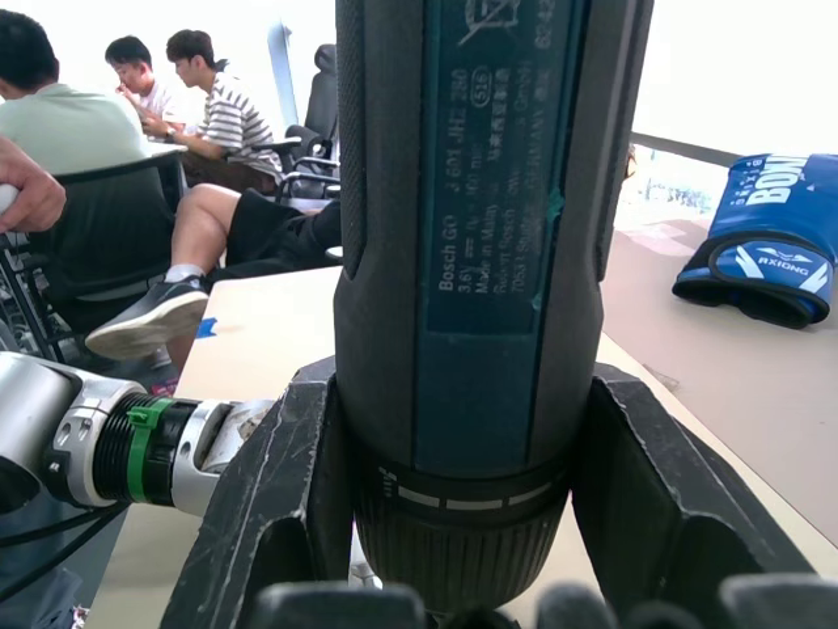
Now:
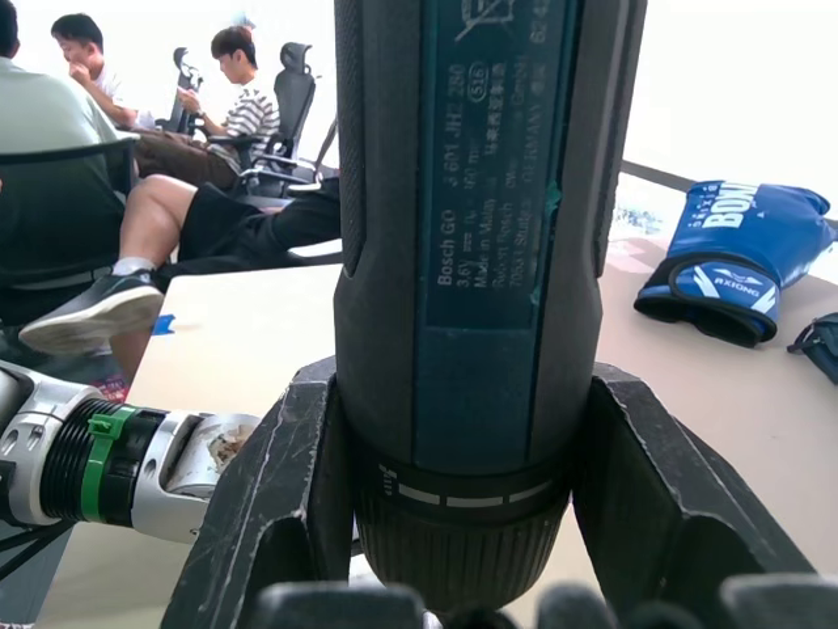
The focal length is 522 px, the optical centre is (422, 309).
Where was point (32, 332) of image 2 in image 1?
[95, 338]
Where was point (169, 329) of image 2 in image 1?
[212, 332]
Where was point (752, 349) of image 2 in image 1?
[802, 331]
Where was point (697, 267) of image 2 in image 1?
[739, 247]
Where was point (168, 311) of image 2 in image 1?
[210, 314]
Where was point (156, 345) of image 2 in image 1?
[199, 347]
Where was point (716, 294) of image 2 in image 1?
[760, 274]
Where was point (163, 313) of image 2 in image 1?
[206, 317]
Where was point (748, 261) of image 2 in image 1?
[796, 238]
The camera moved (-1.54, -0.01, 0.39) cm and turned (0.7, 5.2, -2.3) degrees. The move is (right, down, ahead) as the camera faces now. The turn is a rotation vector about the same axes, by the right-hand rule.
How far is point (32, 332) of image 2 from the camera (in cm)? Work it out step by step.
In image 1: (95, 338)
Lens distortion: small
With the camera's turn undone = (95, 338) rotated by (-0.7, -5.2, 2.3) degrees = (24, 331)
Shift in x = 24 - 32 = -8 px, too small to triangulate
Depth by eye ~ 100.4 cm
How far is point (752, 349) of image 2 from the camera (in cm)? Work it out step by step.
In image 1: (802, 331)
Lens distortion: small
With the camera's turn undone = (802, 331) rotated by (-0.7, -5.2, 2.3) degrees = (733, 349)
Shift in x = 733 - 752 = -19 px
Pixels from centre = 733 - 422 = 311 px
Depth = (focal length * move right - pixels from centre * move ahead) / shift = (522 * (-1.54) - 311 * 0.39) / (-19) = (-803.88 - 121.29) / (-19) = -925.17 / (-19) = 48.7 cm
